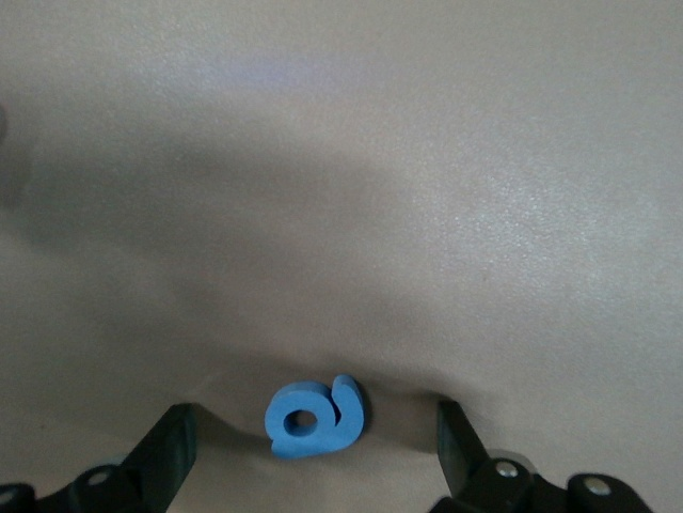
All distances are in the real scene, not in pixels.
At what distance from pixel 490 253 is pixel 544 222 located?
2.0cm

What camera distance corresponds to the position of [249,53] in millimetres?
128

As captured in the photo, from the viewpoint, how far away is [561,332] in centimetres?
14.0

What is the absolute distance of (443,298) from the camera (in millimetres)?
138

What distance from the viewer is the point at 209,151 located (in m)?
0.132

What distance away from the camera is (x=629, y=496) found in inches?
3.64

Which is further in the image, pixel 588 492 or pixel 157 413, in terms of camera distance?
pixel 157 413

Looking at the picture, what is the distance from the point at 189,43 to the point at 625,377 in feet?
0.598

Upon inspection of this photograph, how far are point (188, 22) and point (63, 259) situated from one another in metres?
0.087

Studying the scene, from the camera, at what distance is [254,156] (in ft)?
0.434

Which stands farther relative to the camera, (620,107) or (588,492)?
(620,107)

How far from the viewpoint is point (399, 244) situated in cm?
13.6

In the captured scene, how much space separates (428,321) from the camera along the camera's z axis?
14.0 cm

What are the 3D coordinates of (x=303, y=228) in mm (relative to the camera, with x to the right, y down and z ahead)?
(-13, -10, 135)

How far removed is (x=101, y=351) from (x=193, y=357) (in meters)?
0.032

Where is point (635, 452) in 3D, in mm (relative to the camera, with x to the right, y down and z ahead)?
(104, 69, 146)
